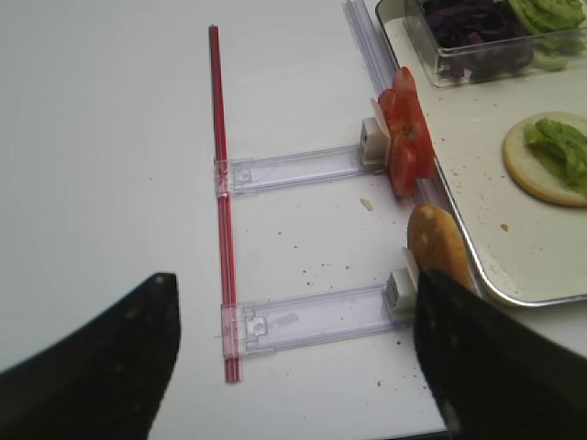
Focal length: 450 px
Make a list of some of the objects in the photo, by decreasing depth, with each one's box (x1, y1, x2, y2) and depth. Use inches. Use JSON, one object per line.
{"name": "clear plastic strip", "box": [343, 0, 399, 96], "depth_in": 18.7}
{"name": "purple cabbage", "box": [422, 0, 533, 82], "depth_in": 18.2}
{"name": "green lettuce leaf", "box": [507, 0, 586, 70], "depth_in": 18.0}
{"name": "clear plastic container", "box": [404, 0, 587, 87], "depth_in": 17.1}
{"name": "clear plastic strip", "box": [216, 145, 385, 196], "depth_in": 16.1}
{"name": "round bread slice", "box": [503, 112, 587, 207], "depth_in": 14.8}
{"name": "green lettuce leaf", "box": [524, 118, 587, 195], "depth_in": 14.0}
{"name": "red tomato slice", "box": [388, 139, 416, 196], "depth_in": 13.8}
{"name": "metal tray", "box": [376, 0, 587, 307], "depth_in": 13.7}
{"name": "clear plastic strip", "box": [222, 285, 414, 358], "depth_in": 13.0}
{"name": "red rod", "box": [209, 26, 241, 382], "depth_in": 12.5}
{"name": "round bread slice", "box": [407, 204, 471, 289], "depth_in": 10.6}

